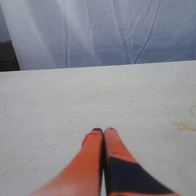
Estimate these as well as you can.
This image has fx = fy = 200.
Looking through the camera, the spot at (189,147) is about 0.355 meters away.
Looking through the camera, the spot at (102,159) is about 0.100 meters away.
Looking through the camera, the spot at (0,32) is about 0.854 meters away.
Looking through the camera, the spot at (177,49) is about 0.779 meters away.
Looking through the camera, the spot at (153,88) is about 0.535 meters away.
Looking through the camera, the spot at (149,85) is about 0.554 meters away.
